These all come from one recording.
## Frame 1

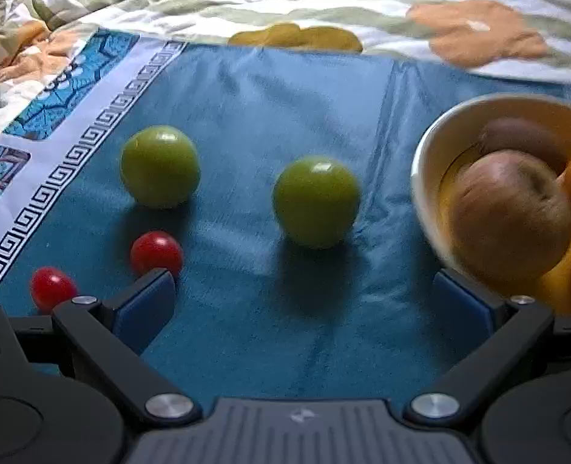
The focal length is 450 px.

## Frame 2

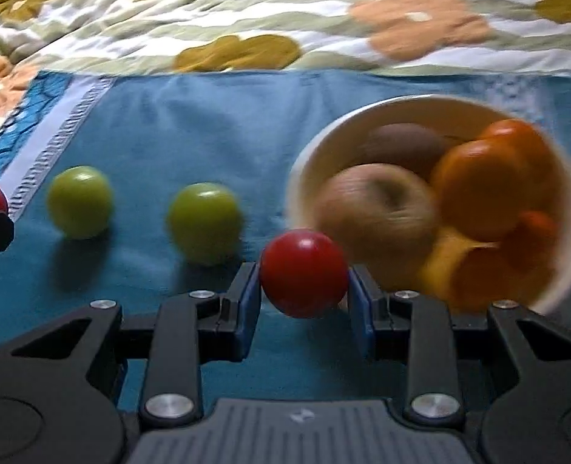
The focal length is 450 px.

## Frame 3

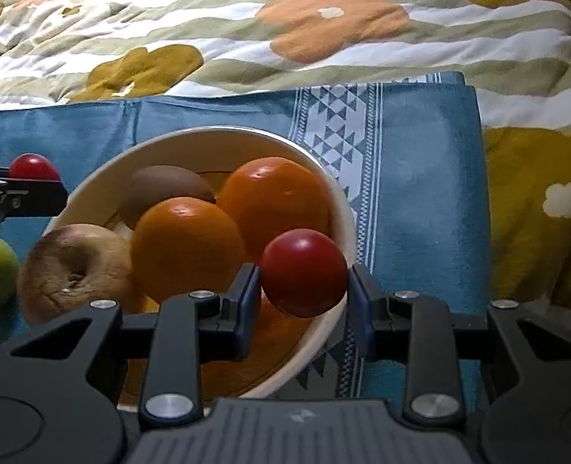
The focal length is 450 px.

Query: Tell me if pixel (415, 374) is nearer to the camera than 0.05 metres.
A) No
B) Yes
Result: A
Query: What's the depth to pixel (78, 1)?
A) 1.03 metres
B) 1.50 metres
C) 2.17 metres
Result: A
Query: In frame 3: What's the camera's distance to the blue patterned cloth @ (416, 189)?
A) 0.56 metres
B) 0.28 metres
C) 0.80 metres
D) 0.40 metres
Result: B
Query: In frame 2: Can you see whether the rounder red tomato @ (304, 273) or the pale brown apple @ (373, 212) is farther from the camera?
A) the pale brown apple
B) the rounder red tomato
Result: A
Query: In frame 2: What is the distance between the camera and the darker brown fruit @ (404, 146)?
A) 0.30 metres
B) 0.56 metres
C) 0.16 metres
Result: A
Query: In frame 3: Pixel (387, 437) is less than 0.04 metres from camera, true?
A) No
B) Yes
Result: A
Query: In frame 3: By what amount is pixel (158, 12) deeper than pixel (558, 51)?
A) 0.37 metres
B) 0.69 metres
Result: A
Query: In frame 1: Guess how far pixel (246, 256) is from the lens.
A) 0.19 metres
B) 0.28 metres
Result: B
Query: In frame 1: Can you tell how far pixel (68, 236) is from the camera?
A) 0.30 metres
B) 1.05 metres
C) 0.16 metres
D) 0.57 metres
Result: A
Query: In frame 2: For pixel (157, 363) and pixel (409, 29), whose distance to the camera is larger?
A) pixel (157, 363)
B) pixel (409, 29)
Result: B
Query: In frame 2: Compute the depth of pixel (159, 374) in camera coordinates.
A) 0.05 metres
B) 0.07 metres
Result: B
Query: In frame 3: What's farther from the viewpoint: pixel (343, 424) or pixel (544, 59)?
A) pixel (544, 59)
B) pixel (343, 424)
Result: A
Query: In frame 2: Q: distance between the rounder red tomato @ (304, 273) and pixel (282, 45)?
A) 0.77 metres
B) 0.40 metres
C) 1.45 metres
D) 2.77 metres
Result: A
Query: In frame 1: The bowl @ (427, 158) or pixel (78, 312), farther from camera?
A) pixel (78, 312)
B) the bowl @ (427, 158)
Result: B
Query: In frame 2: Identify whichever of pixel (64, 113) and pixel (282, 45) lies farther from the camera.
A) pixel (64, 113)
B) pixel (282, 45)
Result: B
